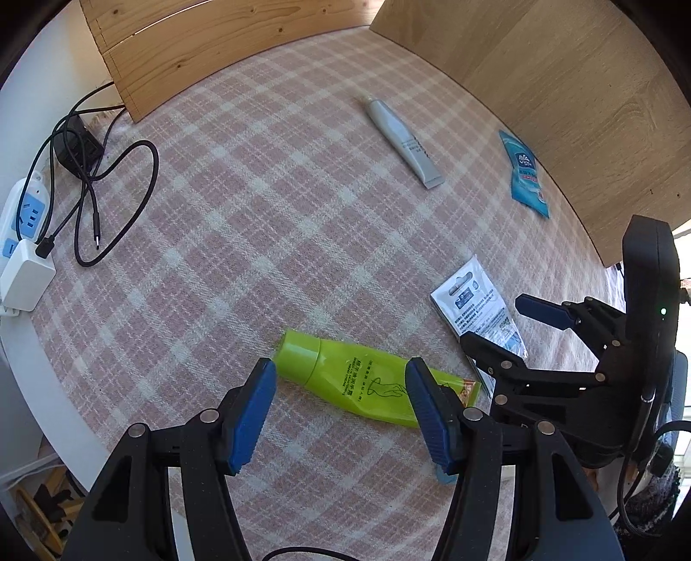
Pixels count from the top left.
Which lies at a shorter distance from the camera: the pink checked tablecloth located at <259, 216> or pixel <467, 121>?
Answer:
The pink checked tablecloth located at <259, 216>
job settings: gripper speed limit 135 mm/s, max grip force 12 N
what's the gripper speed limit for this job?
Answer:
135 mm/s
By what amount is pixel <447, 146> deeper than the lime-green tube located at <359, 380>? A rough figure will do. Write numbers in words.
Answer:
Seven centimetres
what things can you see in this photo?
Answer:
a green tube, a pale tube, a white packet, a blue packet, black cables, a power strip and black robot grippers on a checked cloth.
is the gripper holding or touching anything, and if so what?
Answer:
nothing clearly held
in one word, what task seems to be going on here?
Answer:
grasping
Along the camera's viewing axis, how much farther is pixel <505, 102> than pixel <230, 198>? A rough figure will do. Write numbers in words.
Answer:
Seven centimetres
